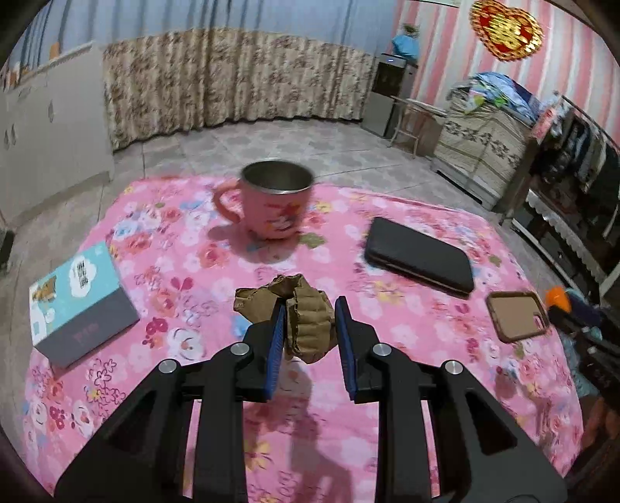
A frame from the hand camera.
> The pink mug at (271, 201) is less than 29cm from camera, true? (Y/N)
Y
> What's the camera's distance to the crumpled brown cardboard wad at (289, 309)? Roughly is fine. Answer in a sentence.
In camera coordinates, the crumpled brown cardboard wad at (289, 309) has a depth of 11cm.
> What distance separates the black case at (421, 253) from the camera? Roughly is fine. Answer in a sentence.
The depth of the black case at (421, 253) is 27cm.
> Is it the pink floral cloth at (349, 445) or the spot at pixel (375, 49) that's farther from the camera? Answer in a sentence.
Between the pink floral cloth at (349, 445) and the spot at pixel (375, 49), the greater distance from the camera belongs to the spot at pixel (375, 49).
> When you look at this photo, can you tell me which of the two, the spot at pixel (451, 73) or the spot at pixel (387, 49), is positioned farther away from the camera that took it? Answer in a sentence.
Comparing the spot at pixel (387, 49) and the spot at pixel (451, 73), the more distant object is the spot at pixel (387, 49).
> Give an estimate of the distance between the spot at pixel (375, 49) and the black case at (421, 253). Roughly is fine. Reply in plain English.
Straight-line distance, the spot at pixel (375, 49) to the black case at (421, 253): 298cm.
